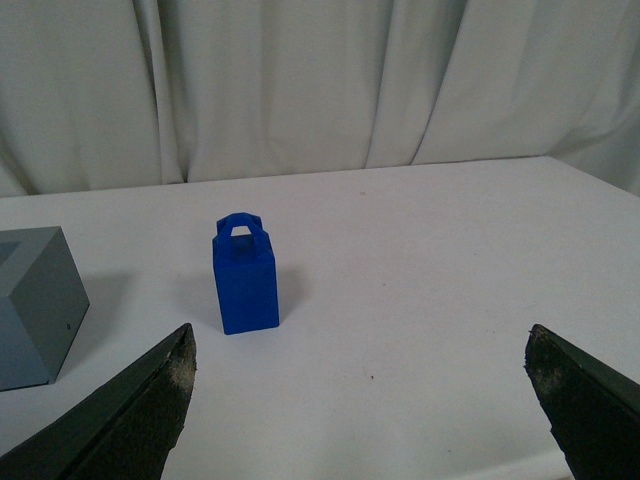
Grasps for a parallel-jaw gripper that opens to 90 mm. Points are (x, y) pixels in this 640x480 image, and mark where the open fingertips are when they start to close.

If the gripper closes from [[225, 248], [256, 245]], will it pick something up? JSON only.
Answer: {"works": false, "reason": "too_narrow"}

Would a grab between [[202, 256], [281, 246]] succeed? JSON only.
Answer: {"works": true}

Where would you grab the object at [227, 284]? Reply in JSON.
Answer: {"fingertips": [[198, 253], [284, 243]]}

